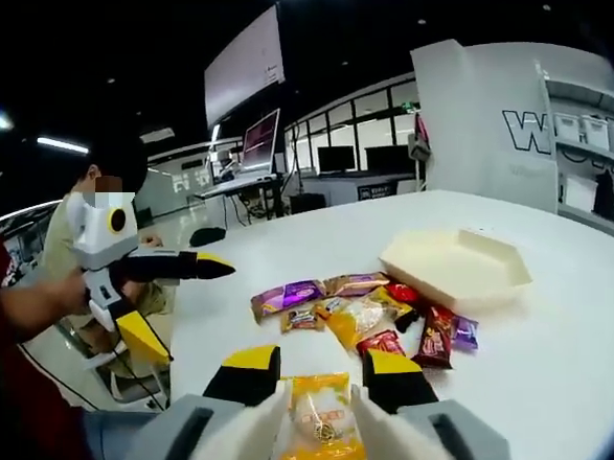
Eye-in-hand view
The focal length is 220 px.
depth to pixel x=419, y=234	0.33 m
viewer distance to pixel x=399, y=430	0.04 m
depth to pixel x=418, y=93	2.17 m
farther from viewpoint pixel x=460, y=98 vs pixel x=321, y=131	pixel x=321, y=131
